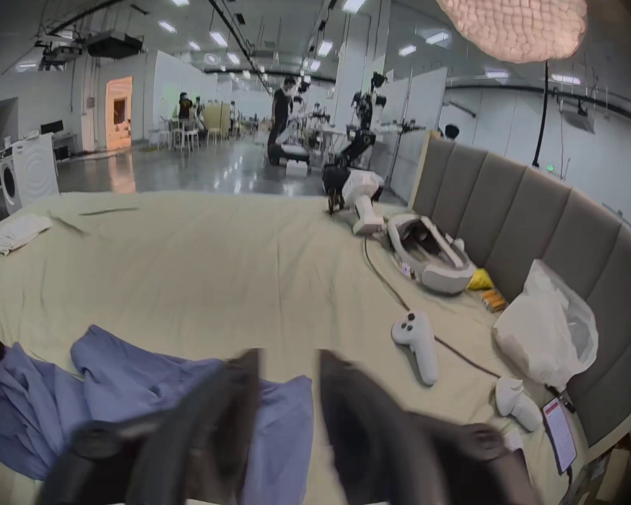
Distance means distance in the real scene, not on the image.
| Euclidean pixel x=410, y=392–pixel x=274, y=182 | 278 cm |
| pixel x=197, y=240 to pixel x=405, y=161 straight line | 299 cm |
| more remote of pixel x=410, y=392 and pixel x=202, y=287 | Pixel x=202, y=287 |
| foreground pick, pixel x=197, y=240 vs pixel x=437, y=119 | Pixel x=197, y=240 |
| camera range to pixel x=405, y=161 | 280 cm |
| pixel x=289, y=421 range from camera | 21 cm |
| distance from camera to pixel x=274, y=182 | 275 cm |
